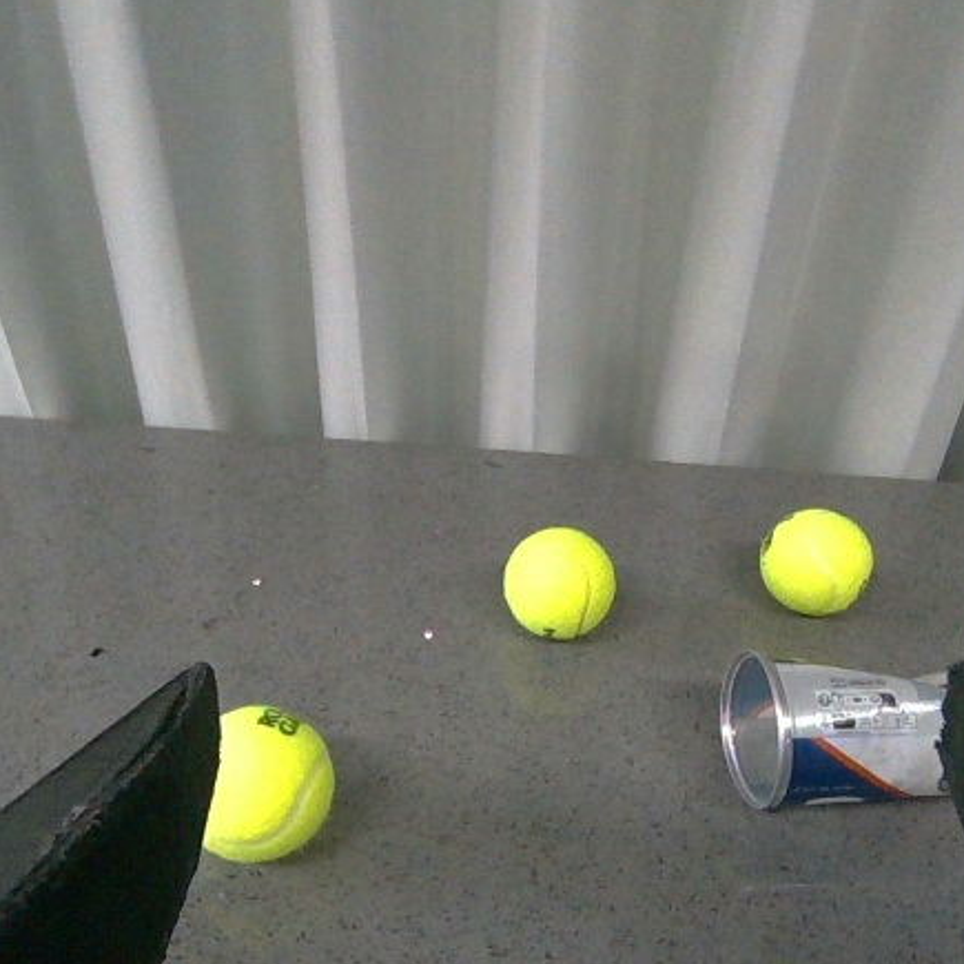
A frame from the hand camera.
fingertips to the ball located at (273, 792):
Left: 0.099 m, down: 0.214 m, forward: 0.184 m
